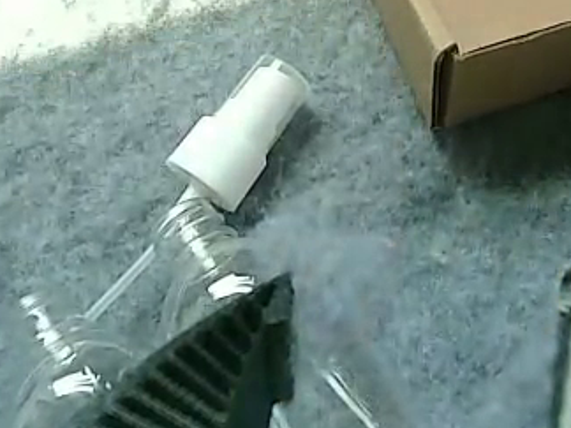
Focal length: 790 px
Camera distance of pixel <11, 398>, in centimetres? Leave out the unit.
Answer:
21.4
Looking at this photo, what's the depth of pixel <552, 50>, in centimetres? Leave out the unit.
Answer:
19.4
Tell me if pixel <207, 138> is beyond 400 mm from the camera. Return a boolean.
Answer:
false
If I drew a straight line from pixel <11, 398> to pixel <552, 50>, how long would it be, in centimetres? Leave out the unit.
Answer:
16.6
